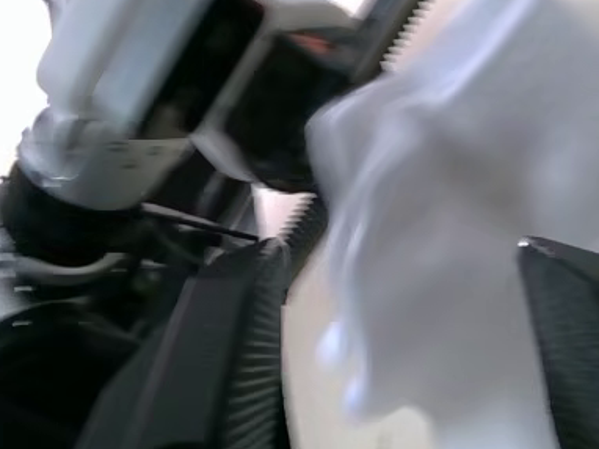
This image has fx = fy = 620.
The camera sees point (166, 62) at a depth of 13.6 centimeters.
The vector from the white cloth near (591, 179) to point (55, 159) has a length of 21.8 centimeters.
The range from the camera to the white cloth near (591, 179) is 11.1 centimeters.
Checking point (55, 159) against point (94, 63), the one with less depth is point (94, 63).
